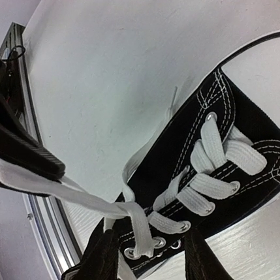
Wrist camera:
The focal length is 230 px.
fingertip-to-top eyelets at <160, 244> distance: 2.2cm
